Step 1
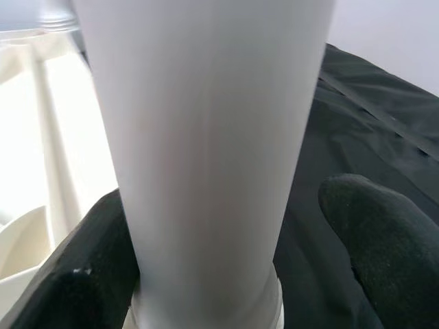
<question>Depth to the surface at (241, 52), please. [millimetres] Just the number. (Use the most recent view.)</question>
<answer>47</answer>
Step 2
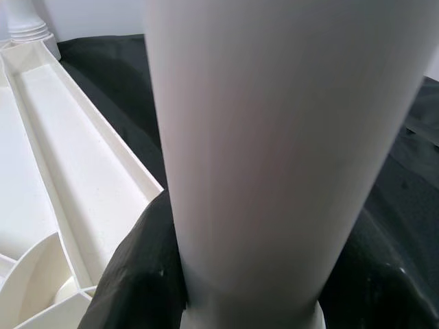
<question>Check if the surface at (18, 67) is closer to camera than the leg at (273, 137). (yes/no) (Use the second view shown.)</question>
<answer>No</answer>
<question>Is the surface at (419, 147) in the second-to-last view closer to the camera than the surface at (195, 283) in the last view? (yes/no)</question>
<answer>No</answer>
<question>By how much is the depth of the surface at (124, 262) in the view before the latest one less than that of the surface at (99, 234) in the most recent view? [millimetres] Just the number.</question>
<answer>93</answer>
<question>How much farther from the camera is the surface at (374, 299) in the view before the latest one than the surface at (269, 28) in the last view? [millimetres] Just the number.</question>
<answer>30</answer>
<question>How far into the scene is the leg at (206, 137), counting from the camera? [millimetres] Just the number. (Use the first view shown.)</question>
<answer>54</answer>
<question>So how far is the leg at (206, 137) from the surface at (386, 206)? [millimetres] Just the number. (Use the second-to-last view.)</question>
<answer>50</answer>
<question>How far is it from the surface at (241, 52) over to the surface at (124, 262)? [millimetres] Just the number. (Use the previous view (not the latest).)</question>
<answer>51</answer>
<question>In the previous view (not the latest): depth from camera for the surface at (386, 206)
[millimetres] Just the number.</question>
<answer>70</answer>
